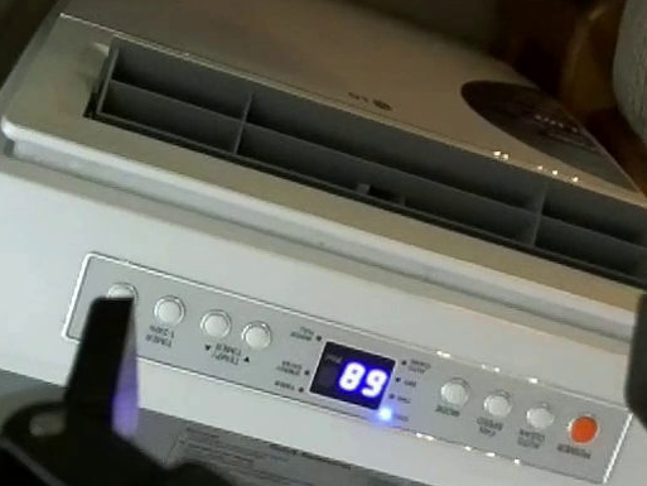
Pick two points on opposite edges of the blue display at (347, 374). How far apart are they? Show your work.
True span ≈ 4.0 cm
Opposite edges: (317, 366), (387, 386)
Apparent span = √((387 - 317)² + (386 - 366)²) = 73 px
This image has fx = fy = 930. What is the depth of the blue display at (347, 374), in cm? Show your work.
Depth = focal length · true span / apparent span = 930 · 4.0 / 73 = 51.0 cm
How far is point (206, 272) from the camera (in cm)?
47.9
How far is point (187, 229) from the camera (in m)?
0.474
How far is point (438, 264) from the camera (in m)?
0.494
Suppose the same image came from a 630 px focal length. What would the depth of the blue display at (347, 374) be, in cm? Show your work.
Depth = focal length · true span / apparent span = 630 · 4.0 / 73 = 34.5 cm
